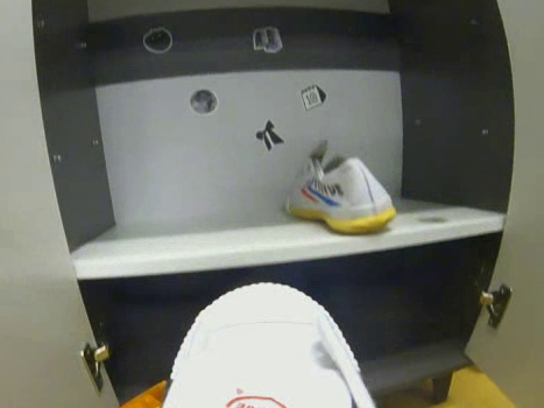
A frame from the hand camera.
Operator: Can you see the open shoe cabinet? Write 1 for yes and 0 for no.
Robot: 1
